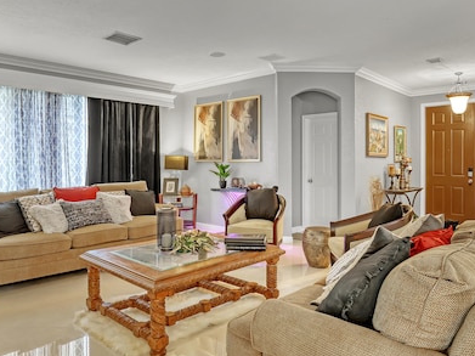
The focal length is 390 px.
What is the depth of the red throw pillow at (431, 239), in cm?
200.6
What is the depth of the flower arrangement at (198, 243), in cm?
308.6
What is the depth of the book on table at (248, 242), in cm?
311.9
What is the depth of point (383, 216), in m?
3.456
